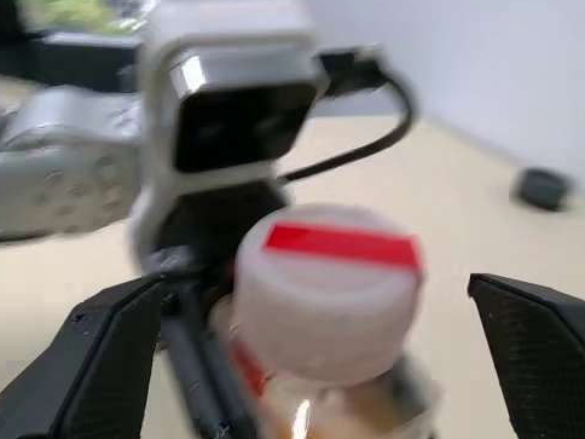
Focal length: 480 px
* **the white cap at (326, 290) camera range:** 10 centimeters
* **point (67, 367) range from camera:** 6 centimeters
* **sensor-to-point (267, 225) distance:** 13 centimeters
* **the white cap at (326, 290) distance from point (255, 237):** 3 centimeters
